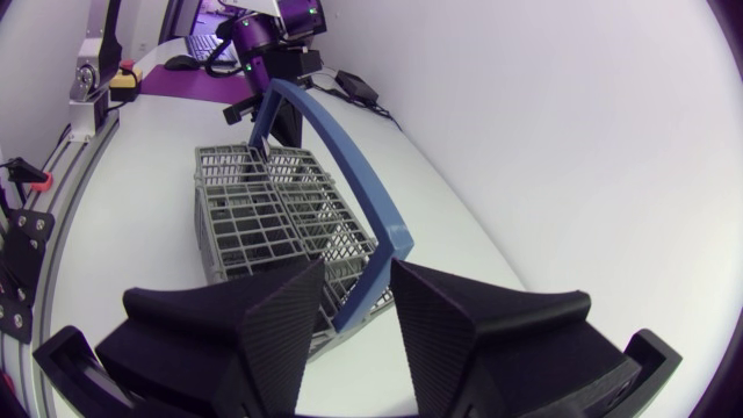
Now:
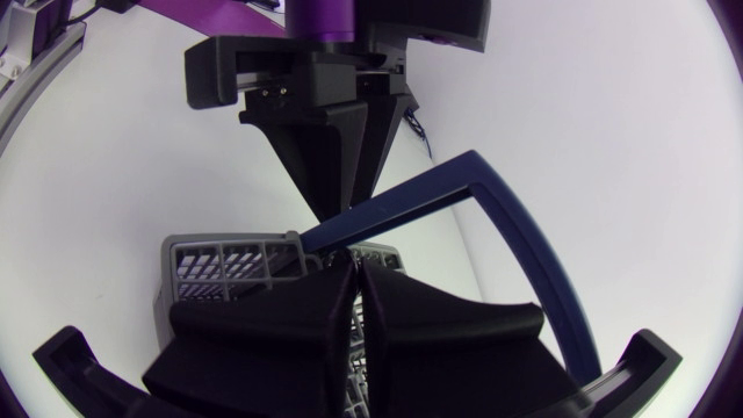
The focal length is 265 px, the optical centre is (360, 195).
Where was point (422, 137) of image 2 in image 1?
[389, 118]
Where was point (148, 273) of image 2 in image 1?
[190, 211]
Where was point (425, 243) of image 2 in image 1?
[397, 185]
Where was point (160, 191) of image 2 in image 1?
[192, 177]
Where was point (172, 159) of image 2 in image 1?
[195, 163]
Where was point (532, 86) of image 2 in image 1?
[455, 37]
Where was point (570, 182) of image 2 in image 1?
[511, 95]
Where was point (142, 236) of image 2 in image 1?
[185, 197]
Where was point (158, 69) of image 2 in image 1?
[172, 125]
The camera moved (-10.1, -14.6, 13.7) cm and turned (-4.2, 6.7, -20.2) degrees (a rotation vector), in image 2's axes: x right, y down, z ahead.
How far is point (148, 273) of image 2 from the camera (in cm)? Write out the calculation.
Same point in image 1: (190, 211)
Lens distortion: too large to triangulate
Estimated depth: about 14.3 cm
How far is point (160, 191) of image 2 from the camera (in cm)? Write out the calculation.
Same point in image 1: (192, 177)
Lens distortion: too large to triangulate
Estimated depth: about 18.1 cm
